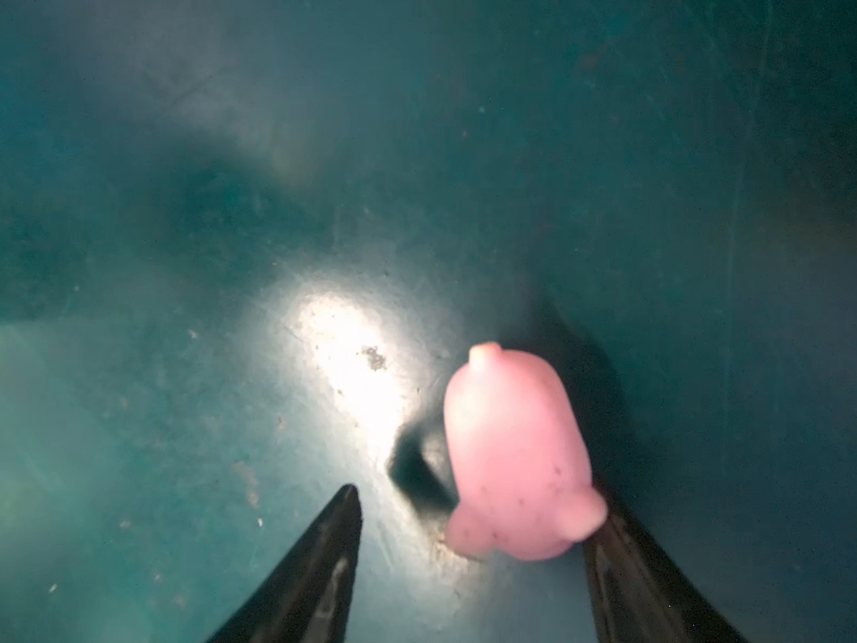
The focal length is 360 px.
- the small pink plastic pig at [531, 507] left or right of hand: right
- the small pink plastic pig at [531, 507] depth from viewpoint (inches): 3.2
